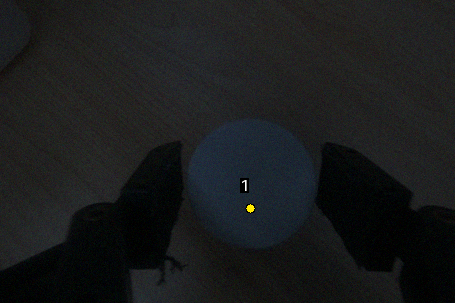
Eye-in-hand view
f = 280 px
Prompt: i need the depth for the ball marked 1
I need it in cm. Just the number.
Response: 7.1

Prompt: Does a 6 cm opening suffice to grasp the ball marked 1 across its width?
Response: Yep

